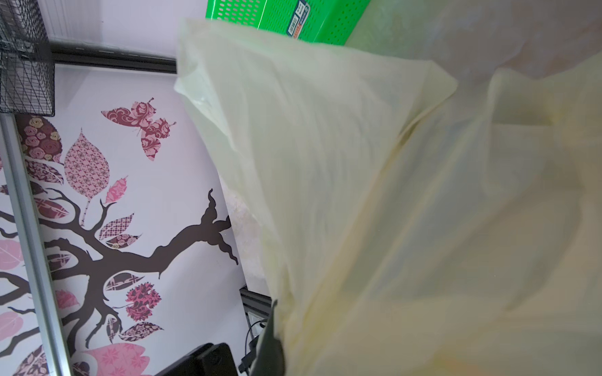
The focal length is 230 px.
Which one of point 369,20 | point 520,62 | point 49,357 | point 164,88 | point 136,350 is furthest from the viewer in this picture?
point 164,88

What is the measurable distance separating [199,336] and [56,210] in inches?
18.94

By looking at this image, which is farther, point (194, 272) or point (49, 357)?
point (194, 272)

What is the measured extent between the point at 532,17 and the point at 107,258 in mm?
832

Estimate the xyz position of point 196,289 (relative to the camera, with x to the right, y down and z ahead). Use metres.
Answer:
(-0.321, 0.287, 0.683)

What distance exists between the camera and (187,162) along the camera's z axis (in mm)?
713

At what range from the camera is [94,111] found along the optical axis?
22.37 inches

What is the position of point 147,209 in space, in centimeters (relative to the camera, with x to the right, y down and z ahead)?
(-44.1, 5.8, 62.5)

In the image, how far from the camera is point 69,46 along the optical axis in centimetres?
52.9

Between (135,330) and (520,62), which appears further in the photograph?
(135,330)

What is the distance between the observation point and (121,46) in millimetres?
592

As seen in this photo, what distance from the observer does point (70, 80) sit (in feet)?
1.77

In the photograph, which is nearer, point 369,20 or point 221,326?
point 369,20

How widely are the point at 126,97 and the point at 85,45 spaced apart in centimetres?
13.8

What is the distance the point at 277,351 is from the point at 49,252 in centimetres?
71.8

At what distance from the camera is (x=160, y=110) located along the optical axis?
0.68 m

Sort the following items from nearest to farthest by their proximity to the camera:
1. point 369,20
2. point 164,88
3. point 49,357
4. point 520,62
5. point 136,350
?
point 520,62, point 369,20, point 49,357, point 136,350, point 164,88

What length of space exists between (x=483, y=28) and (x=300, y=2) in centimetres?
26.0

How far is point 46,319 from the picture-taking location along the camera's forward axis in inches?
17.93

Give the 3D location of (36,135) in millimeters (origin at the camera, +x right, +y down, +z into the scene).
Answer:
(-624, -115, 490)

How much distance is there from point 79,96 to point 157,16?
0.926 ft

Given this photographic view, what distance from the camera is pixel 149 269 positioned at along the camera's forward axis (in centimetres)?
61.1
